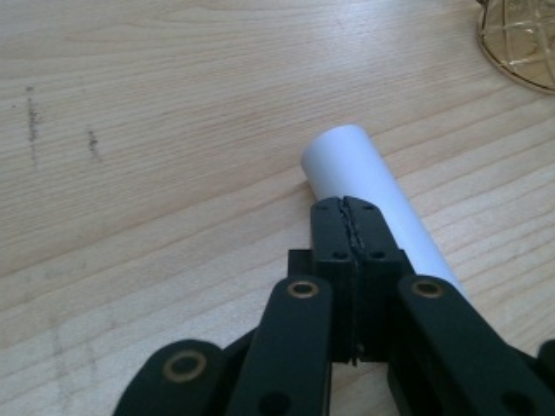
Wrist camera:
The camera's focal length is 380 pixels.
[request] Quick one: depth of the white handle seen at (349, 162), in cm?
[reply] Approximately 10.7 centimetres.
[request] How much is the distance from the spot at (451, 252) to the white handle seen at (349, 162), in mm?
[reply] Around 52 millimetres, point to point.
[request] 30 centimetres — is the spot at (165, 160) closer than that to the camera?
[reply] Yes
